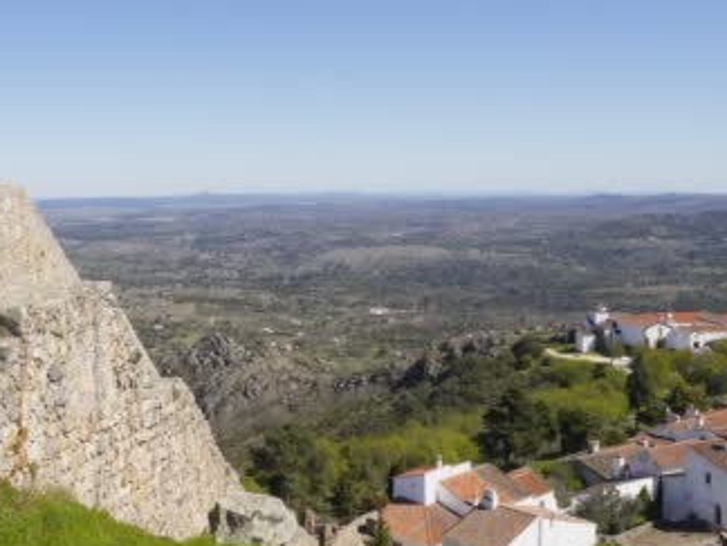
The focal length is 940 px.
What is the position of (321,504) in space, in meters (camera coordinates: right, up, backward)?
(-2.58, -13.89, -57.39)

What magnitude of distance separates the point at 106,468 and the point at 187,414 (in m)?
2.15

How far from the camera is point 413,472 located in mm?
57051

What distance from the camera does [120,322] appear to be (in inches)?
408

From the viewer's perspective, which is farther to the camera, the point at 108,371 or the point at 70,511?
the point at 108,371

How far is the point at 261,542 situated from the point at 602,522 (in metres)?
48.3

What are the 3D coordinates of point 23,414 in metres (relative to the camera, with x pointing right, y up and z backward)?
(-3.02, -1.26, -8.18)

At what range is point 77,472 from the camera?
364 inches

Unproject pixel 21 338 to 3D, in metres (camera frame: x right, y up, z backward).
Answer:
(-3.05, -0.59, -8.18)

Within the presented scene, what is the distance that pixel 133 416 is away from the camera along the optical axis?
1057 cm

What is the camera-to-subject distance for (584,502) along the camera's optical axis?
56.6 metres

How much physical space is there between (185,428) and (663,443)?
56606 mm

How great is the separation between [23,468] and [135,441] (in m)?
2.49

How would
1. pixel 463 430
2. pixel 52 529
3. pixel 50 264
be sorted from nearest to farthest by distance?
pixel 52 529, pixel 50 264, pixel 463 430

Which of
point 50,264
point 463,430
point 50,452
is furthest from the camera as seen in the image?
point 463,430

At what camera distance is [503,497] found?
54.4 meters

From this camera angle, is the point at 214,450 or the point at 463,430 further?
the point at 463,430

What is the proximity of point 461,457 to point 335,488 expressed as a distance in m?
18.5

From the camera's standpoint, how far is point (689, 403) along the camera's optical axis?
81.3 metres

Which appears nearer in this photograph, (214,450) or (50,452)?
(50,452)

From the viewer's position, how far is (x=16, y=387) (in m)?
8.06

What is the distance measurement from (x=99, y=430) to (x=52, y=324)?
159 cm

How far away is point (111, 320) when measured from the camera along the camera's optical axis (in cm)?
1008
